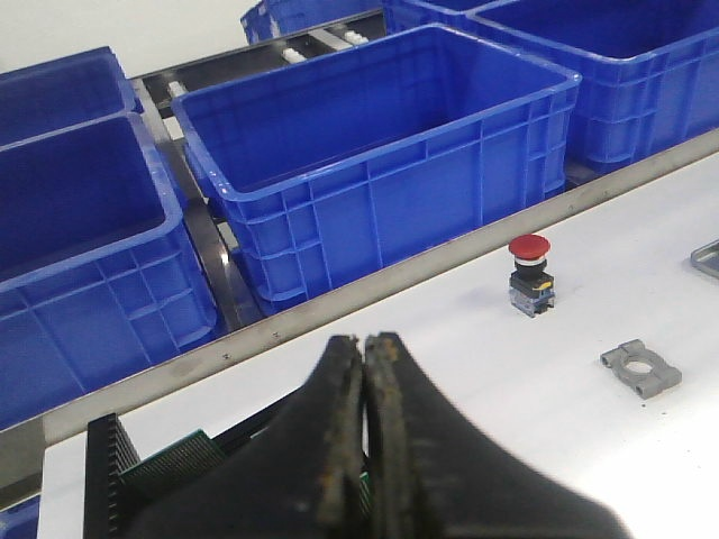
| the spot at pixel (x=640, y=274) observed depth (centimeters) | 59.0 |
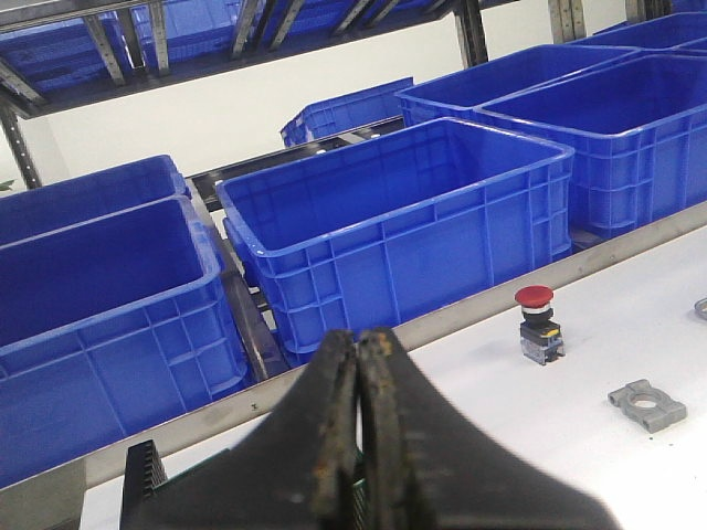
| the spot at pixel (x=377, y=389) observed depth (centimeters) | 9.5 |
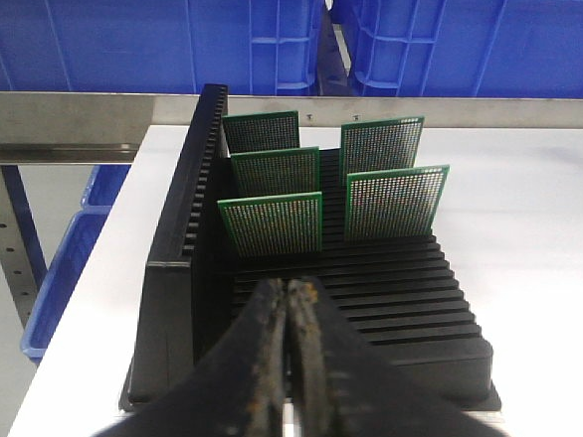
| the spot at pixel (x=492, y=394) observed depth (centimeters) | 28.2 |
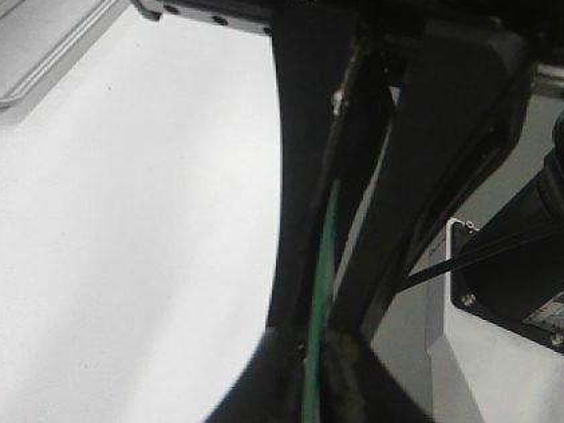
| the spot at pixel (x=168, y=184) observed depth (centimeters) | 39.8 |
